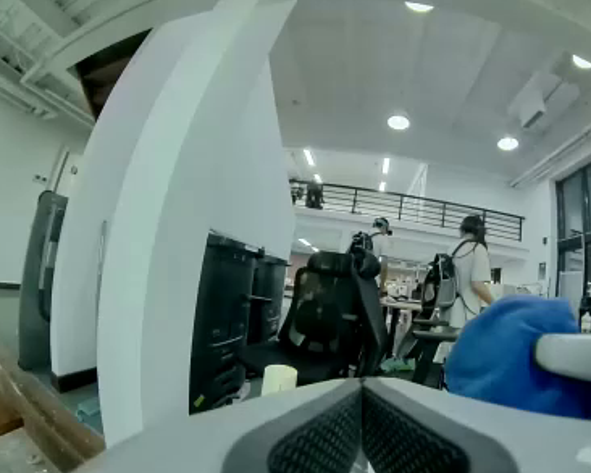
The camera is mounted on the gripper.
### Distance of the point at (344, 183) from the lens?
7.253 m.

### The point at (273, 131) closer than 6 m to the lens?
Yes.

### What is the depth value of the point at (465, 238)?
1.702 m.

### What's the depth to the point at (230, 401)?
1.261 m.

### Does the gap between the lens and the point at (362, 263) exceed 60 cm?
Yes.

